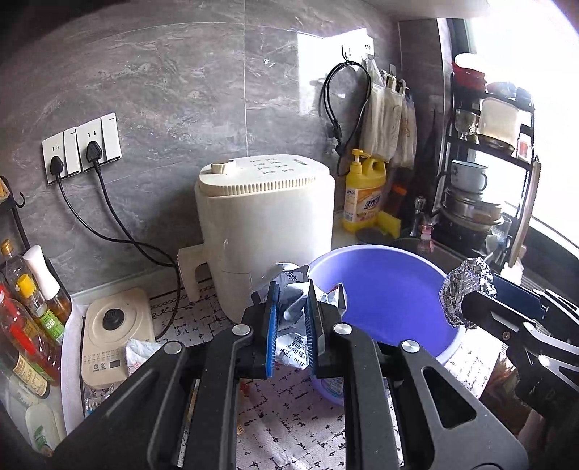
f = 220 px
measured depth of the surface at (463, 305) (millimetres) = 102
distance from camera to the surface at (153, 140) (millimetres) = 331
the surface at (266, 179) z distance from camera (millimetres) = 260
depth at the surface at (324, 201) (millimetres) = 294
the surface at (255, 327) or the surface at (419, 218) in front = surface at (255, 327)
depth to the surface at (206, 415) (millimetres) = 40
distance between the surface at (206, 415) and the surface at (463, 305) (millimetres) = 144
